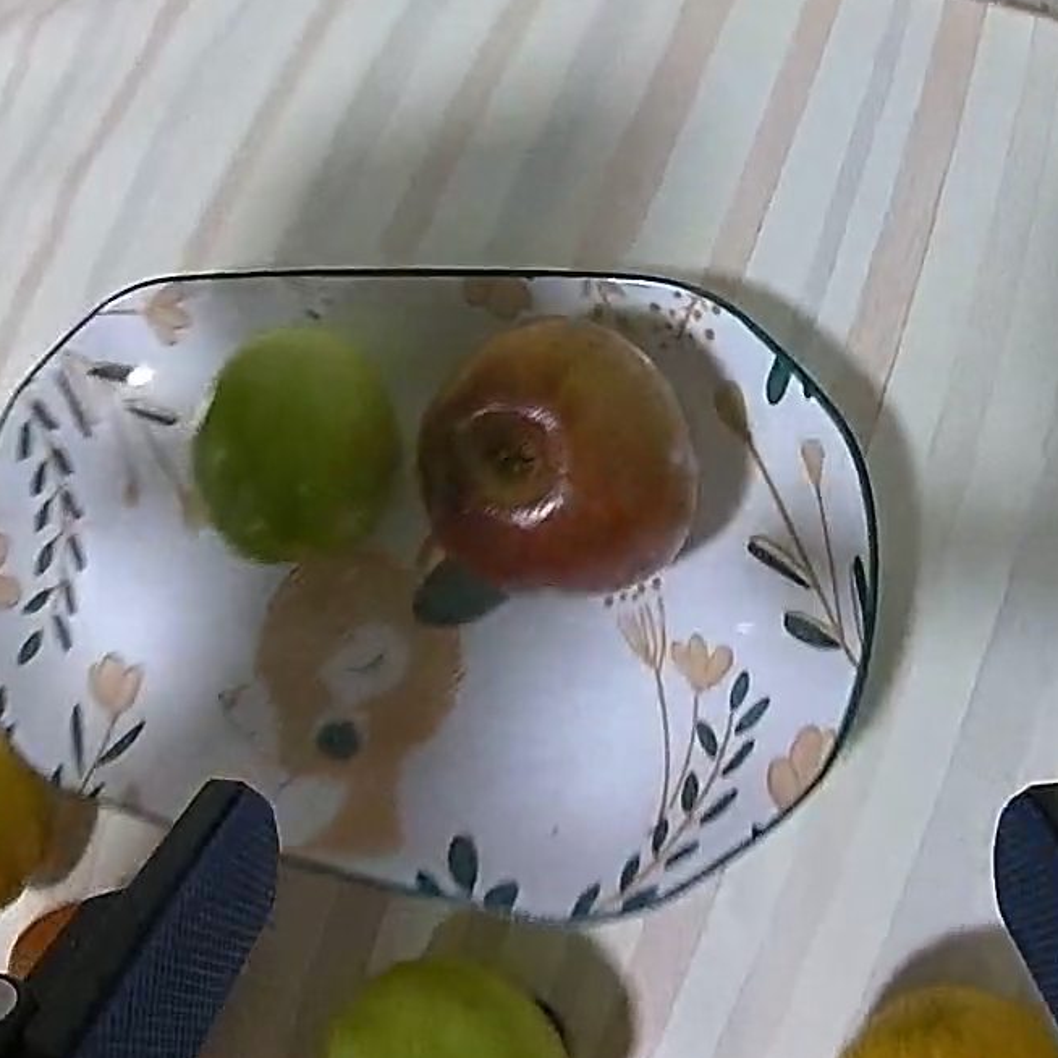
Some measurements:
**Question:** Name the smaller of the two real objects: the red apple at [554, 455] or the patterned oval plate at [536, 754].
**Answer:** red apple

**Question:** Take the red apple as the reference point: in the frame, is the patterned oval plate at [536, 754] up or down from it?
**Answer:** down

